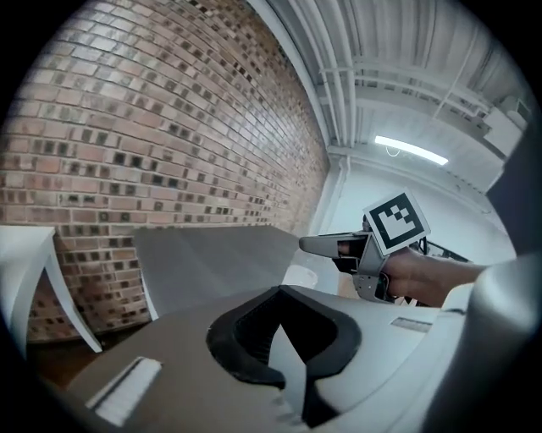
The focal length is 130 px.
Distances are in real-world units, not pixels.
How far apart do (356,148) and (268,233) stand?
2508 millimetres

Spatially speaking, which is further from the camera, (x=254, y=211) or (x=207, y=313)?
(x=254, y=211)

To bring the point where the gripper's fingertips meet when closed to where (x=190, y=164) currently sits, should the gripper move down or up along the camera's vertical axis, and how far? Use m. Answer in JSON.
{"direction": "up", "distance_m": 0.324}

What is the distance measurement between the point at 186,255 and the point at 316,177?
234.0 centimetres

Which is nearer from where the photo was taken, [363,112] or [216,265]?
[216,265]

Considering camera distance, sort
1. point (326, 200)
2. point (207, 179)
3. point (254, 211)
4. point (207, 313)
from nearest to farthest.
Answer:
1. point (207, 313)
2. point (207, 179)
3. point (254, 211)
4. point (326, 200)

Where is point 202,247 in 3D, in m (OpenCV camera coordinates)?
(-0.319, 0.130, 0.519)

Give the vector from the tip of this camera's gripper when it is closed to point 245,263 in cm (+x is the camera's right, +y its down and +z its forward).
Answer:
(-13.1, 13.8, 40.4)

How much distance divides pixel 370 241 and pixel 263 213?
114.3 cm

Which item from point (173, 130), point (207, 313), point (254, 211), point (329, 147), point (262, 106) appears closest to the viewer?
point (207, 313)

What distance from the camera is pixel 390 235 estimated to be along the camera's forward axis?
0.375 ft

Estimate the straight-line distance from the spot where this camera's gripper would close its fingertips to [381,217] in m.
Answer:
0.130

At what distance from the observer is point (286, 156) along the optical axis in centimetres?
122.8

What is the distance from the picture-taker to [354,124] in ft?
5.042

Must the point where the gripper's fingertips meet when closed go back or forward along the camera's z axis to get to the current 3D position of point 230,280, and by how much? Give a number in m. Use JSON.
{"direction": "forward", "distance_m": 0.274}

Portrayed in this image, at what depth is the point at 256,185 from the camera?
3.342 ft

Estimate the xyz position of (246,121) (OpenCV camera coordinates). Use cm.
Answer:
(-18.0, -63.7, 70.9)

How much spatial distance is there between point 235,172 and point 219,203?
0.226 metres

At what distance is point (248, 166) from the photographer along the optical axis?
875 mm

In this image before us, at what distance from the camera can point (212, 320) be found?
0.226 metres

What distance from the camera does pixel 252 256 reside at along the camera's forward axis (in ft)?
1.946

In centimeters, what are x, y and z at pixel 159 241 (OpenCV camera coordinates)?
(-47.6, 9.6, 42.1)

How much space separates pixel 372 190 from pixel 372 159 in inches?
34.20

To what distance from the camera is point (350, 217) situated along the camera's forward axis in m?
2.767

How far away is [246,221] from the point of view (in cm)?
107.8

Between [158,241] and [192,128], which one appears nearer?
[158,241]

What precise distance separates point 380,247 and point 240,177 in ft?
2.882
